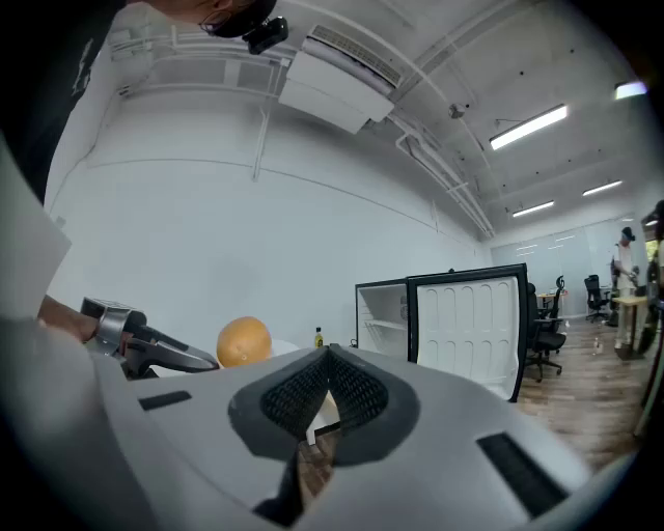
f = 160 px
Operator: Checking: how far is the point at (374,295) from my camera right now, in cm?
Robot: About 91 centimetres from the camera.
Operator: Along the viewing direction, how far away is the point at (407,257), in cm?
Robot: Maybe 165 centimetres.
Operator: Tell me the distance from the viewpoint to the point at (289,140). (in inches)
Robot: Its depth is about 46 inches.
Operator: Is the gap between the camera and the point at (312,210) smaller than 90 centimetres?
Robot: nope
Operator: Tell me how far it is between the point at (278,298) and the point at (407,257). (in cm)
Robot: About 140 centimetres.
